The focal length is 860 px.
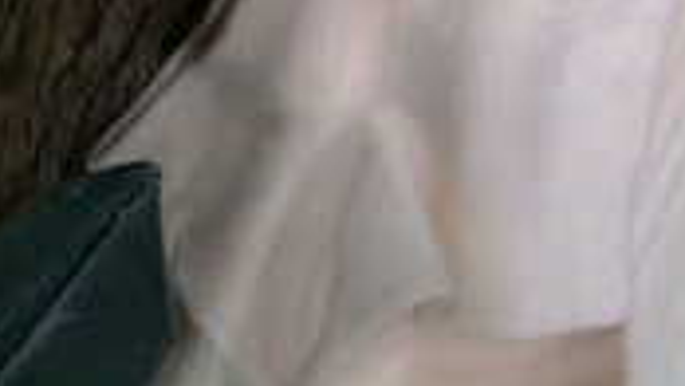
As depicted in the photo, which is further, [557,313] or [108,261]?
[557,313]

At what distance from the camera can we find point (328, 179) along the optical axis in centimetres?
16.8

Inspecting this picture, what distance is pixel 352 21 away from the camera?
171 millimetres

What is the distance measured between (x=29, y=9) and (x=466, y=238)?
99mm

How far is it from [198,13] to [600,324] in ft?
0.331

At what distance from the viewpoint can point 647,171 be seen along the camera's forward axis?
0.173 metres

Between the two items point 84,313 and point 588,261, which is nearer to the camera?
point 84,313

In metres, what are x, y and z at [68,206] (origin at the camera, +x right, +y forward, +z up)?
(-0.026, 0.085, -0.001)

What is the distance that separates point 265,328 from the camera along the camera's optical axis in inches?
6.50

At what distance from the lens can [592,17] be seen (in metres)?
0.175

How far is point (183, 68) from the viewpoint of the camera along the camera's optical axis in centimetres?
16.8

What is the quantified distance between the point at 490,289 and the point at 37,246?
4.24 inches

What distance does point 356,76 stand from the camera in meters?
0.171

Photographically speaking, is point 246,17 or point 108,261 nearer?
point 108,261

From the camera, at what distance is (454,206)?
0.170 meters

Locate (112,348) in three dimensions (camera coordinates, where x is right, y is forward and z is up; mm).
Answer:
(-21, 84, -14)

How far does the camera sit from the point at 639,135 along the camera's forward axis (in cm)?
17.4

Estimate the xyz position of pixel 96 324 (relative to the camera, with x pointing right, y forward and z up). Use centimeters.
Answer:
(-2.2, 8.0, -1.2)

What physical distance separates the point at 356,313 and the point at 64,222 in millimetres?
92

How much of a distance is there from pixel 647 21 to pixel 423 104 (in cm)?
5.3
